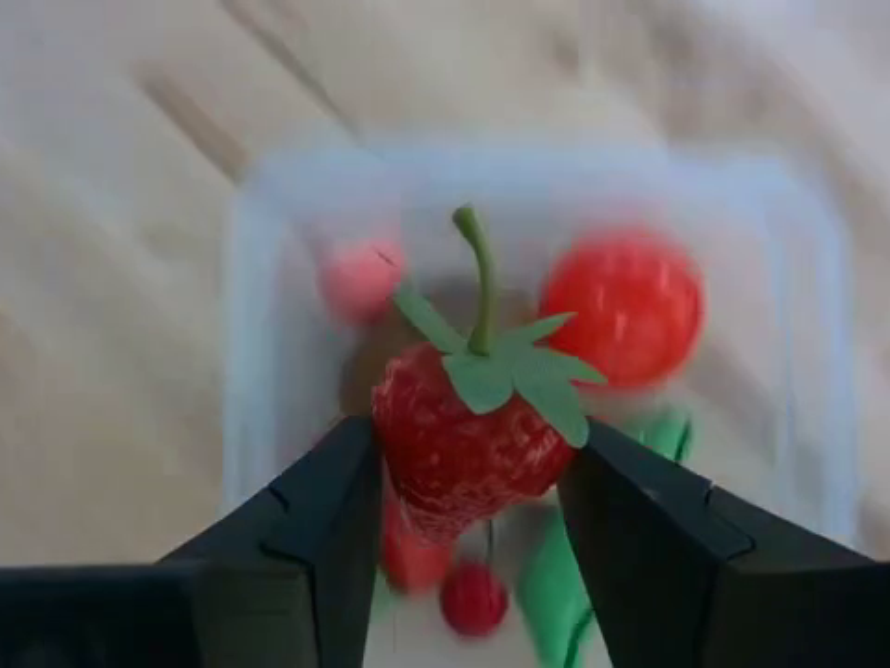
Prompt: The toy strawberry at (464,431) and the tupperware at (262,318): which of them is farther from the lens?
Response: That's the tupperware.

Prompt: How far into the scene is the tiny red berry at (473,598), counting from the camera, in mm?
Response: 215 mm or so.

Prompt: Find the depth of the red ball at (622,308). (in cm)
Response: It's 19.2 cm away.

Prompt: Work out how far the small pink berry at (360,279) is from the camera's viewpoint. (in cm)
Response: Somewhere near 22.2 cm.

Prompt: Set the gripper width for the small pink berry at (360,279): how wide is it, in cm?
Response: About 2.7 cm across.

